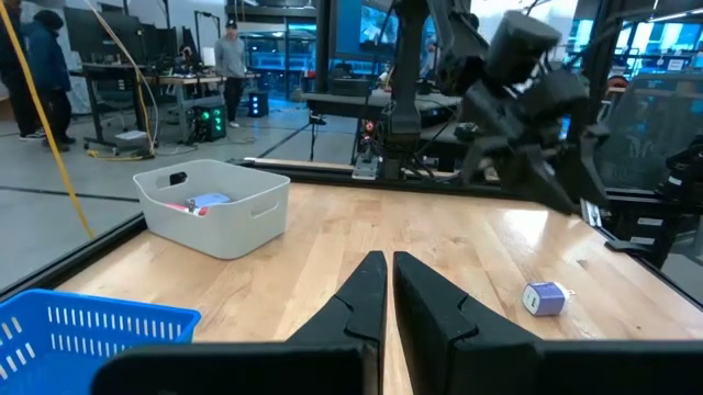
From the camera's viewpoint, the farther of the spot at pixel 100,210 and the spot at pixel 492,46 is the spot at pixel 100,210.
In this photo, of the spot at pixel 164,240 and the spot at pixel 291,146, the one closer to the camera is the spot at pixel 164,240.
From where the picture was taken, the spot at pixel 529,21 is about 40.5 cm away.
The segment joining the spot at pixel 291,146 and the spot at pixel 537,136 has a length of 330.8 cm.
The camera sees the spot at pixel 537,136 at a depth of 39.8 cm.
